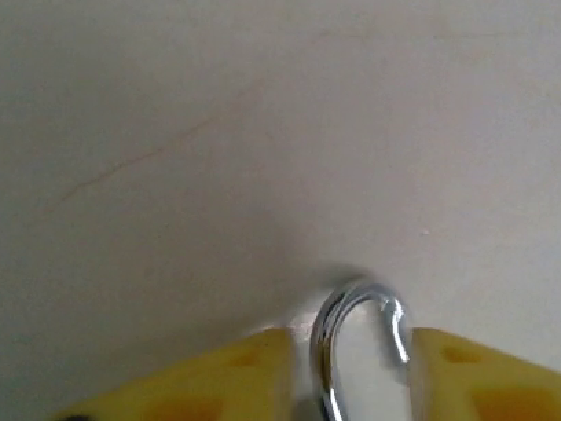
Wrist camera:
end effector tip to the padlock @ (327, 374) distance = 0.7 in
